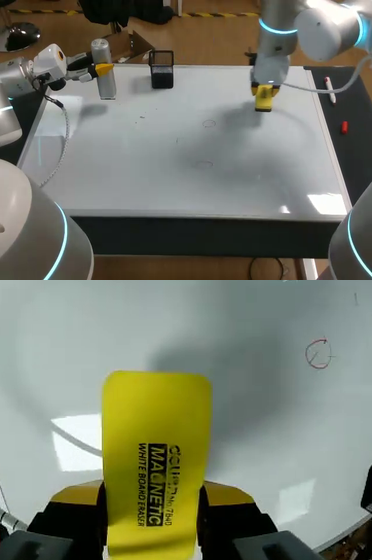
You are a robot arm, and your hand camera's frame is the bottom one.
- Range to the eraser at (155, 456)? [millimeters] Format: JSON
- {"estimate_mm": 90}
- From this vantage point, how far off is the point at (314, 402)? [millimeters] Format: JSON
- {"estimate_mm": 187}
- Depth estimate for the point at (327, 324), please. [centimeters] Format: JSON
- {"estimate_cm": 17.6}
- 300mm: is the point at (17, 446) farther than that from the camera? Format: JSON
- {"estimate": false}
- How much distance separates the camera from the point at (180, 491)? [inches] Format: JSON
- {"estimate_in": 3.7}
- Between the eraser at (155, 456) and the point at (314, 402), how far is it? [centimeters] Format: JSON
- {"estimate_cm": 17.4}
